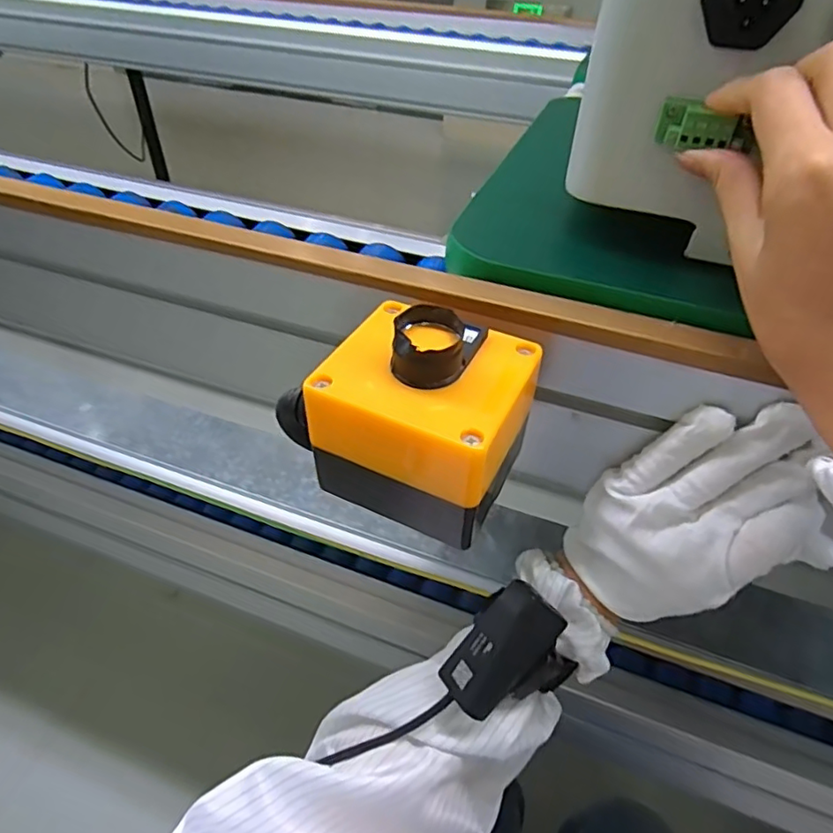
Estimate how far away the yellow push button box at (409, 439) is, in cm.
24.7
